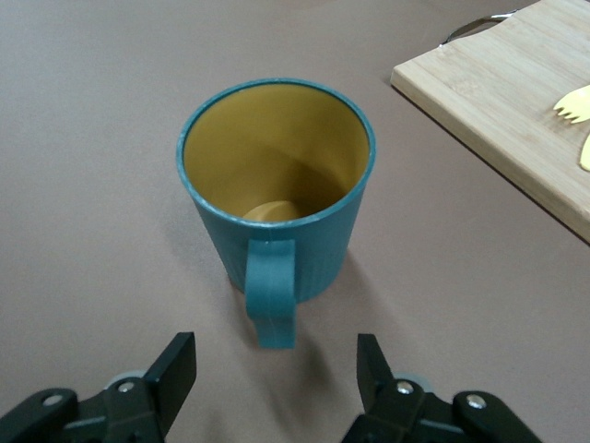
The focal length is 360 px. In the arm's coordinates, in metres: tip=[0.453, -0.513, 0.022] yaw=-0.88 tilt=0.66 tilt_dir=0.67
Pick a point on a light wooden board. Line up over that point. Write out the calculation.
Light wooden board: pixel (499, 110)
Going straight down, the gripper lands at: (278, 374)
Error right in the picture: about 0.171 m
Error up in the picture: about 0.187 m
Picture right, in the arm's axes = (cos(yaw), sin(yaw)) = (cos(-0.88), sin(-0.88)) = (0.637, -0.771)
Picture up, in the arm's axes = (-sin(yaw), cos(yaw)) = (0.771, 0.637)
Move = error right * picture right + error up * picture up = 0.171 * (0.637, -0.771) + 0.187 * (0.771, 0.637) = (0.253, -0.013) m
Goal = tip + move = (0.453, -0.513) + (0.253, -0.013) = (0.706, -0.526) m
Distance to move = sqrt(0.253^2 + (-0.013)^2) = 0.253 m
Lined up before the move (within 0.02 m)? 0.253 >= 0.02, so no
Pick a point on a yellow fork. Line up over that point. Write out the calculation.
Yellow fork: pixel (573, 104)
Going straight down, the gripper lands at: (278, 374)
Error right in the picture: about 0.226 m
Error up in the picture: about 0.186 m
Picture right, in the arm's axes = (cos(yaw), sin(yaw)) = (cos(-0.88), sin(-0.88)) = (0.637, -0.771)
Picture up, in the arm's axes = (-sin(yaw), cos(yaw)) = (0.771, 0.637)
Move = error right * picture right + error up * picture up = 0.226 * (0.637, -0.771) + 0.186 * (0.771, 0.637) = (0.287, -0.056) m
Goal = tip + move = (0.453, -0.513) + (0.287, -0.056) = (0.740, -0.569) m
Distance to move = sqrt(0.287^2 + (-0.056)^2) = 0.292 m
Lined up before the move (within 0.02 m)? 0.292 >= 0.02, so no
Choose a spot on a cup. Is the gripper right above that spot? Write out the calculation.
Cup: pixel (277, 188)
Going straight down, the gripper lands at: (278, 374)
Error right in the picture: about -0.001 m
Error up in the picture: about 0.112 m
Picture right, in the arm's axes = (cos(yaw), sin(yaw)) = (cos(-0.88), sin(-0.88)) = (0.637, -0.771)
Picture up, in the arm's axes = (-sin(yaw), cos(yaw)) = (0.771, 0.637)
Move = error right * picture right + error up * picture up = -0.001 * (0.637, -0.771) + 0.112 * (0.771, 0.637) = (0.086, 0.072) m
Goal = tip + move = (0.453, -0.513) + (0.086, 0.072) = (0.539, -0.441) m
Distance to move = sqrt(0.086^2 + 0.072^2) = 0.112 m
Lined up (within 0.02 m)? 0.112 >= 0.02, so no
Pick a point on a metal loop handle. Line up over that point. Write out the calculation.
Metal loop handle: pixel (476, 26)
Going straight down, the gripper lands at: (278, 374)
Error right in the picture: about 0.202 m
Error up in the picture: about 0.332 m
Picture right, in the arm's axes = (cos(yaw), sin(yaw)) = (cos(-0.88), sin(-0.88)) = (0.637, -0.771)
Picture up, in the arm's axes = (-sin(yaw), cos(yaw)) = (0.771, 0.637)
Move = error right * picture right + error up * picture up = 0.202 * (0.637, -0.771) + 0.332 * (0.771, 0.637) = (0.385, 0.056) m
Goal = tip + move = (0.453, -0.513) + (0.385, 0.056) = (0.838, -0.457) m
Distance to move = sqrt(0.385^2 + 0.056^2) = 0.389 m
Lined up before the move (within 0.02 m)? 0.389 >= 0.02, so no
